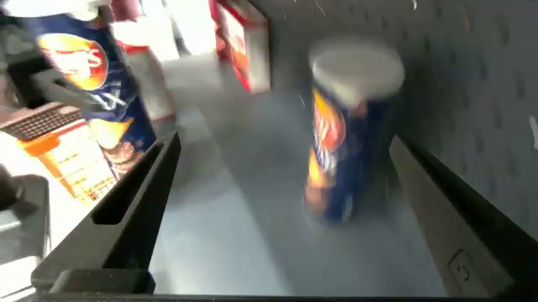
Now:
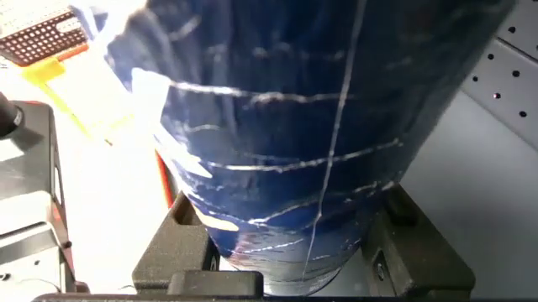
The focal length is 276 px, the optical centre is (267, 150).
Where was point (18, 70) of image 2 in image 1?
[23, 144]
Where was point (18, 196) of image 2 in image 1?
[12, 262]
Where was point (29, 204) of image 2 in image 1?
[20, 268]
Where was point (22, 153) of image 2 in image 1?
[19, 223]
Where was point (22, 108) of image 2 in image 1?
[23, 183]
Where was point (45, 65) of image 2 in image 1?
[45, 140]
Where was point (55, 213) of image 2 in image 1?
hidden
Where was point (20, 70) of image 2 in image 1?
[24, 145]
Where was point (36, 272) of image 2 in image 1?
out of view
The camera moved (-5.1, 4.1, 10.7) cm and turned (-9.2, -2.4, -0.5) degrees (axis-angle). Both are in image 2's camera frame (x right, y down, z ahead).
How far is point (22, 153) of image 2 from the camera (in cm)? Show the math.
Match in image 1: (19, 223)
Lens distortion: small
With the camera's turn undone = (19, 223) rotated by (9.2, 2.4, 0.5) degrees = (45, 173)
Disparity in x = 45 - 22 = 23 px
Pixels from centre = 45 - 267 = -222 px
Depth = (focal length * move right - pixels from centre * move ahead) / disparity = (276 * (-5.1) - (-222) * 10.7) / 23 = (-1407.6 - (-2375.4)) / 23 = 967.8 / 23 = 42.1 cm
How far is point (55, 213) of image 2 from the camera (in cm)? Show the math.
Match in image 1: hidden, so can't triangulate
Depth by eye ~ 38.0 cm
